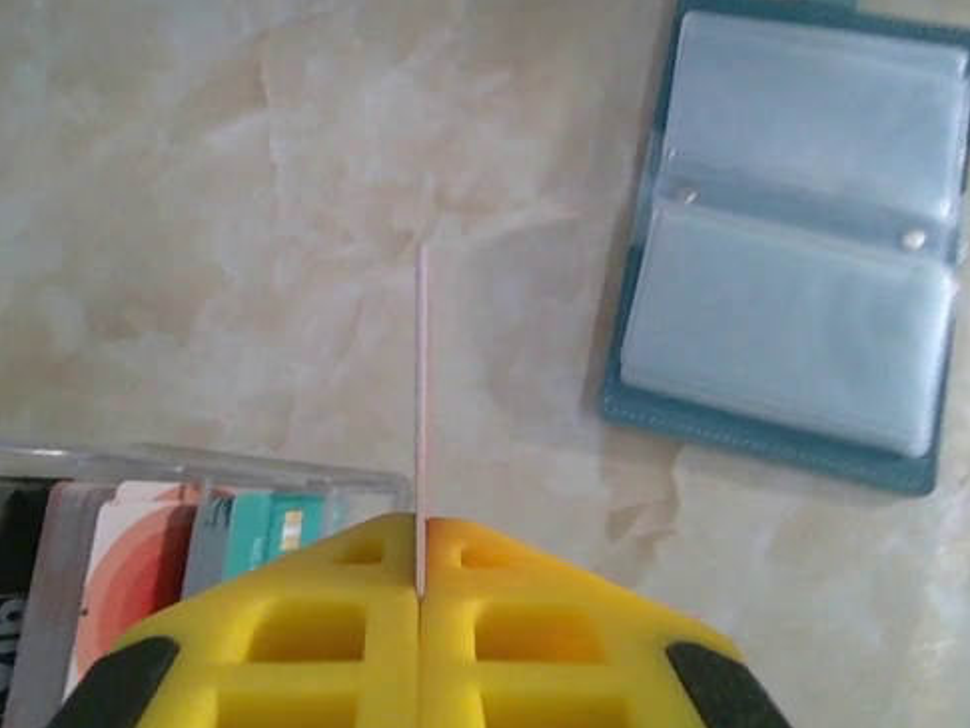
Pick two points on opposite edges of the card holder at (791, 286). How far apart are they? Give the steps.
True size ≈ 10.0 cm
Edge pixels: (651, 137), (962, 193)
Size in pixels = sqrt((962 - 651)^2 + (193 - 137)^2) = 316 px
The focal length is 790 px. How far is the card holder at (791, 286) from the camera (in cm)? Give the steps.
Depth = focal length * true size / size in pixels = 790 * 10.0 / 316 = 25.0 cm
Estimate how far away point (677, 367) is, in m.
0.245
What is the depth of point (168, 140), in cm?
29.1
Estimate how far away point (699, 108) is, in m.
0.266
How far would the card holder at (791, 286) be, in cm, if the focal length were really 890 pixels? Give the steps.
Depth = focal length * true size / size in pixels = 890 * 10.0 / 316 = 28.2 cm
